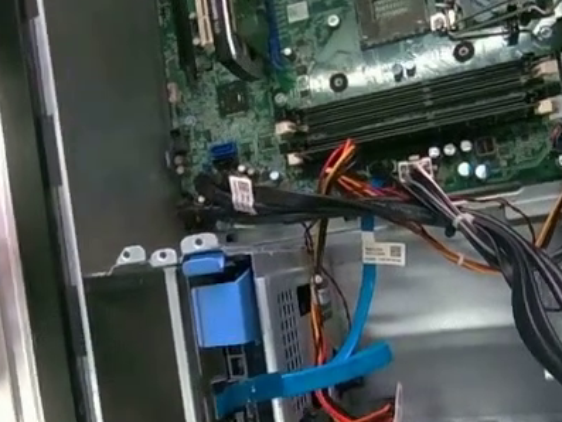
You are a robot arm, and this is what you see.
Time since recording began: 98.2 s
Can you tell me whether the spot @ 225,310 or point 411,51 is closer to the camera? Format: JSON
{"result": "spot @ 225,310"}
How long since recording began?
It has been 98.2 s since recording began.
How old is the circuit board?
I can't tell the circuit board's age from the photo.
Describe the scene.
The photo looks into an open computer case with a green circuit board at the top and a metal panel at the lower right. Black, orange and red wires run across the middle, and a flat blue cable bends down near a blue plastic part. Dark panels and a metal frame edge fill the left side.
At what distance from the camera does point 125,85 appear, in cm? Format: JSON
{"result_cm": 33.9}
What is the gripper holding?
No gripper can be made out in the photo, and nothing is seen being held.
